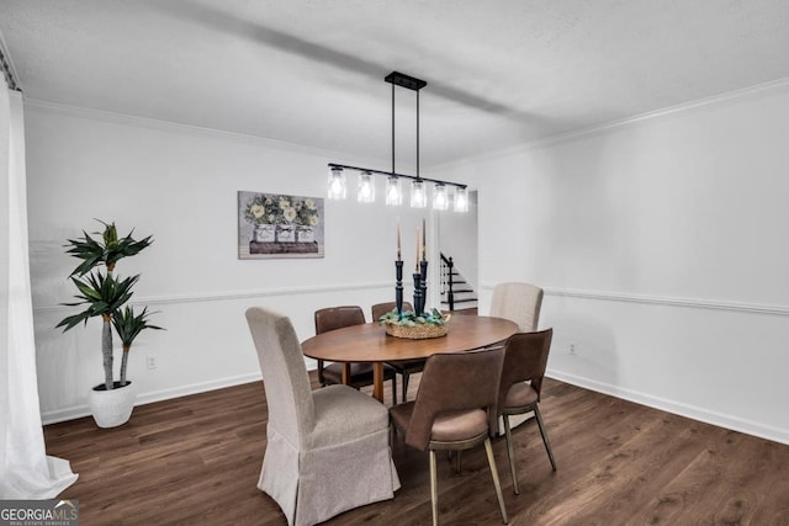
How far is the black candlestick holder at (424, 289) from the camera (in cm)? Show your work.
Edges: (423, 259), (423, 313)
Physical size ≈ 36.6 cm
Size in pixels = 313 − 259 = 54 px
Focal length ≈ 400 px
Distance = focal length × physical size / size in pixels = 400 × 36.6 / 54 = 271.1 cm
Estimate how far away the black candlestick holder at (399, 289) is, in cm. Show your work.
Edges: (399, 258), (399, 313)
Physical size ≈ 38.0 cm
Size in pixels = 313 − 258 = 55 px
Distance = focal length × physical size / size in pixels = 400 × 38.0 / 55 = 276.4 cm
